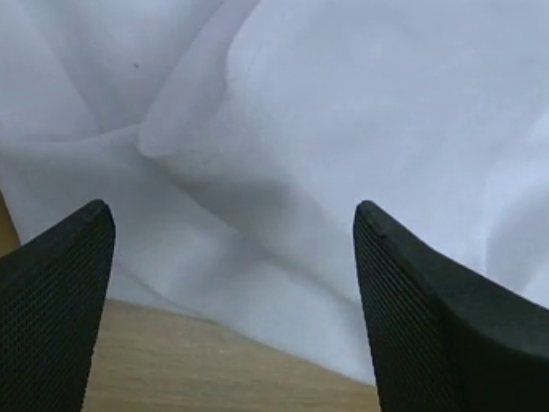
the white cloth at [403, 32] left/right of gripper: right
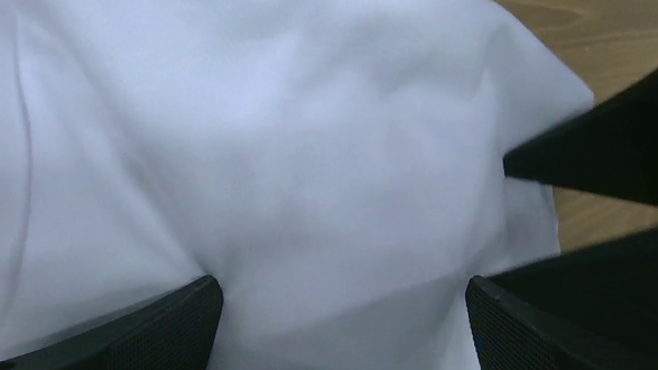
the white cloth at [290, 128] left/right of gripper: left
